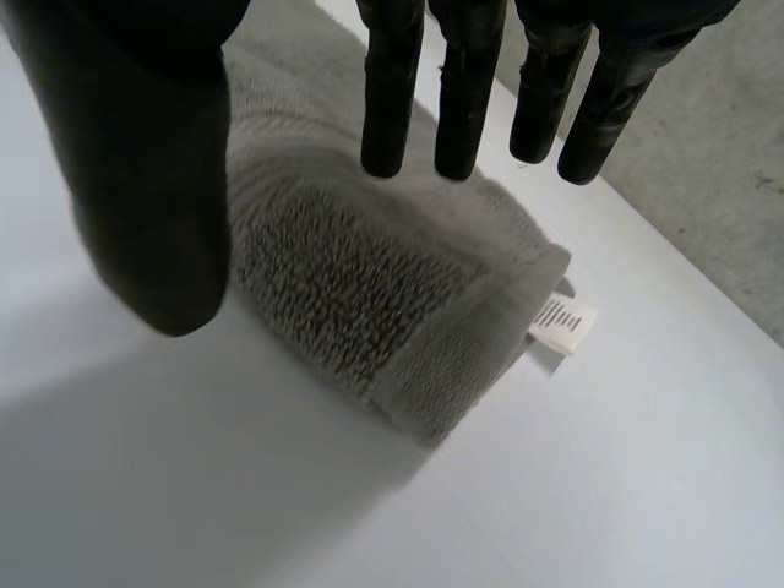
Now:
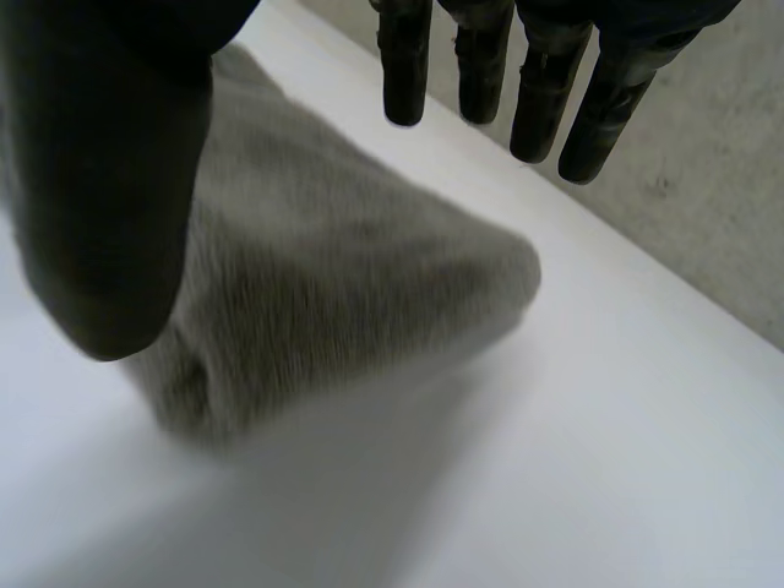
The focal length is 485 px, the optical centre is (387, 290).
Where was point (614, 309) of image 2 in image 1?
[528, 189]
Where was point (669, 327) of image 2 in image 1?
[581, 217]
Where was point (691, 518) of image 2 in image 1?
[558, 370]
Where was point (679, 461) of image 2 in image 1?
[559, 323]
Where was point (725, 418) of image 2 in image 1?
[616, 298]
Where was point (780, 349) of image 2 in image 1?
[687, 257]
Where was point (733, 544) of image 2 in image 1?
[592, 396]
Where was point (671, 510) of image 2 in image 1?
[541, 361]
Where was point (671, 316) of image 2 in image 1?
[587, 209]
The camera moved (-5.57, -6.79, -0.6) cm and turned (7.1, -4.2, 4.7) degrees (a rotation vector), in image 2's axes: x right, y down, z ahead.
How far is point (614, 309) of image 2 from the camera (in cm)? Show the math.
In image 1: (528, 189)
Lens distortion: small
With the camera's turn undone = (528, 189) rotated by (-7.1, 4.2, -4.7) degrees = (558, 236)
Disparity in y = 236 − 309 = -73 px
Pixels from centre = 236 − 290 = -54 px
Depth = (focal length × move down − pixels from centre × move ahead) / disparity = (485 × (-6.79) − (-54) × (-0.6)) / (-73) = (-3293.15 − 32.4) / (-73) = -3325.55 / (-73) = 45.6 cm
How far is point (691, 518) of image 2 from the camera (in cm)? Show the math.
In image 1: (558, 370)
Lens distortion: small
With the camera's turn undone = (558, 370) rotated by (-7.1, 4.2, -4.7) degrees = (613, 420)
Disparity in y = 420 − 518 = -98 px
Pixels from centre = 420 − 290 = 130 px
Depth = (focal length × move down − pixels from centre × move ahead) / disparity = (485 × (-6.79) − 130 × (-0.6)) / (-98) = (-3293.15 − (-78)) / (-98) = -3215.15 / (-98) = 32.8 cm
